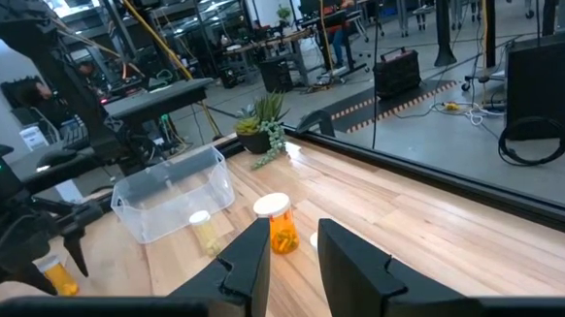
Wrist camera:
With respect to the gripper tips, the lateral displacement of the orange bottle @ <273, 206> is 0.2 inches to the left.
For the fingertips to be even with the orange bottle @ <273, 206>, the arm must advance 9.9 inches.
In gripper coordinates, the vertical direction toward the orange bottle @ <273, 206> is down.
